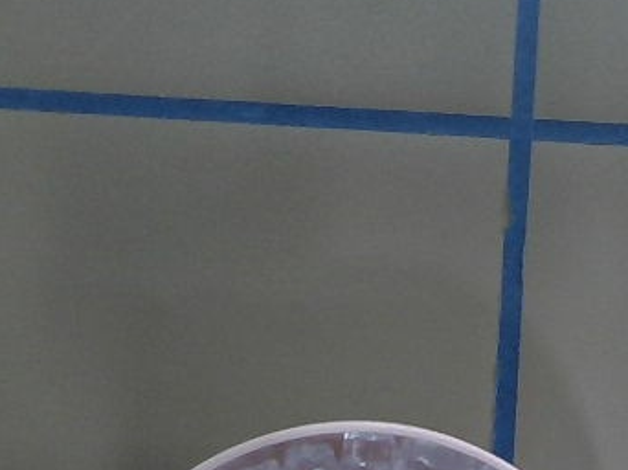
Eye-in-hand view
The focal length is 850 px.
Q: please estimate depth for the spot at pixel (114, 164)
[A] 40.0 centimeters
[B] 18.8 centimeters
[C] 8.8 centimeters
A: [A] 40.0 centimeters
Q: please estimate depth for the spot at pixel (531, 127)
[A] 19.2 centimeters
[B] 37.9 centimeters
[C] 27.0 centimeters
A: [B] 37.9 centimeters
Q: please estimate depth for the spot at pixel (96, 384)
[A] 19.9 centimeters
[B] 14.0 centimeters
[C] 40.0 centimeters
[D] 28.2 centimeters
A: [C] 40.0 centimeters
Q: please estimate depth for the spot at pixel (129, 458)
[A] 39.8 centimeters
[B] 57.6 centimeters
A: [A] 39.8 centimeters
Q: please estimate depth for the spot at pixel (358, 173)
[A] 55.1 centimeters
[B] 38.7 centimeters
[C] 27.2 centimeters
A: [B] 38.7 centimeters
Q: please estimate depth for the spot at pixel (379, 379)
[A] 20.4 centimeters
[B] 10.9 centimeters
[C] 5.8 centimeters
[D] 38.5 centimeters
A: [D] 38.5 centimeters
